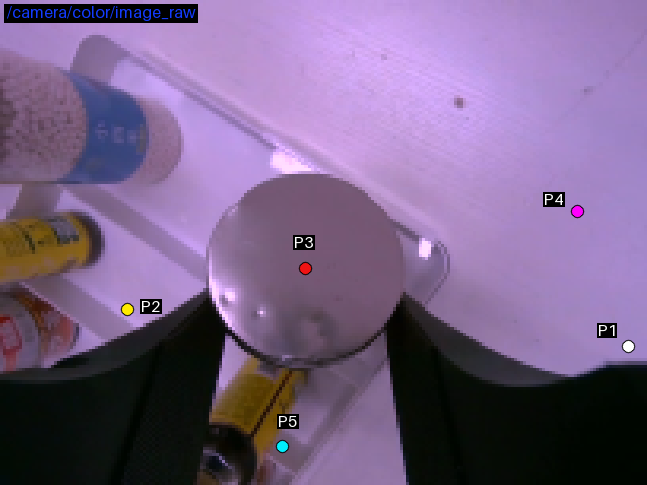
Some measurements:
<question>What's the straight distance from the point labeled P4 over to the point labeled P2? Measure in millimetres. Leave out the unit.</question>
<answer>326</answer>
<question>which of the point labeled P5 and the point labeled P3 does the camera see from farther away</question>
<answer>point labeled P5</answer>
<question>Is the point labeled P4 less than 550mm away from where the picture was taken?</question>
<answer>yes</answer>
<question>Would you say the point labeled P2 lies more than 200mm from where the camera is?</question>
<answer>yes</answer>
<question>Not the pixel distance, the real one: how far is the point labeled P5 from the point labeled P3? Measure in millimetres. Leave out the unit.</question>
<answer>228</answer>
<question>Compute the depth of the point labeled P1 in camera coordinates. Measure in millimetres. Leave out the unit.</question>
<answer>253</answer>
